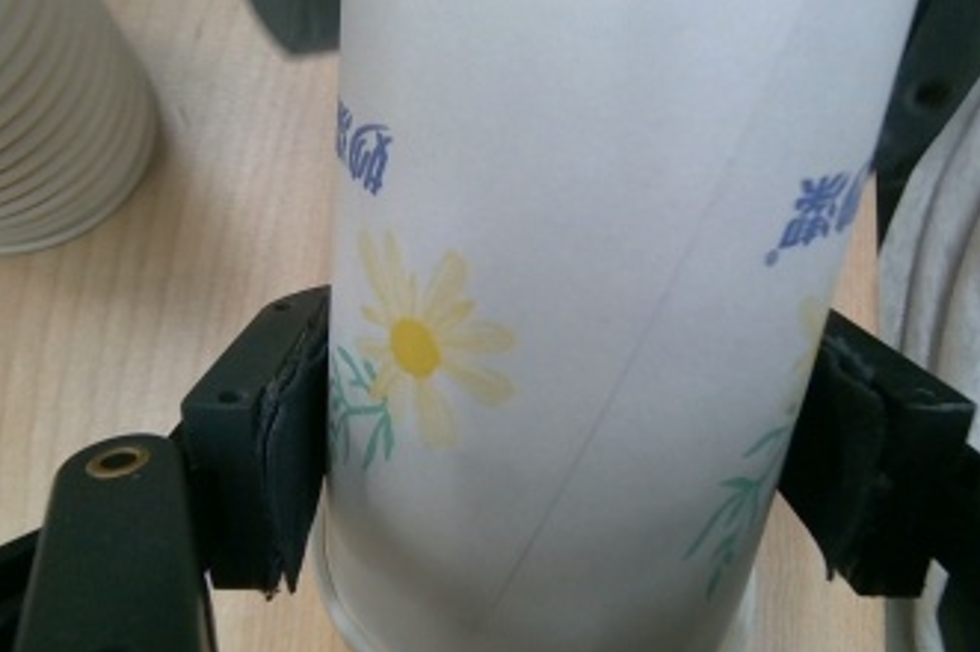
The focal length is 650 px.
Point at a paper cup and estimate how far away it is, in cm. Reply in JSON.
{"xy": [611, 122], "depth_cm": 5.3}
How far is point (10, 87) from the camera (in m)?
0.118
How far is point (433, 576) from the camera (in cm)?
7.5
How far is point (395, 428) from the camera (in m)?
0.071
